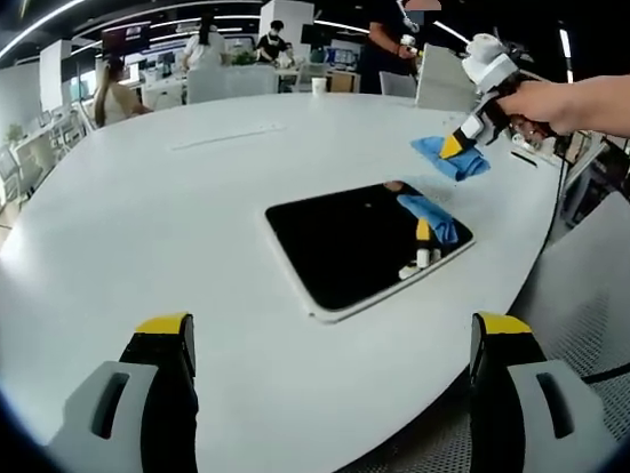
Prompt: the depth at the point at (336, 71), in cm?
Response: It's roughly 331.6 cm from the lens.

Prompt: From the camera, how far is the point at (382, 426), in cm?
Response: 12.6 cm or so.

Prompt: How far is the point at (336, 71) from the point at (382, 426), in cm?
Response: Around 428.3 cm.

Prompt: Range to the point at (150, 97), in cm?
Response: It's about 246.0 cm away.

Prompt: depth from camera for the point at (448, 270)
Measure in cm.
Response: Close to 24.0 cm.

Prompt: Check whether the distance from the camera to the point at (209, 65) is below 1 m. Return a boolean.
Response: False

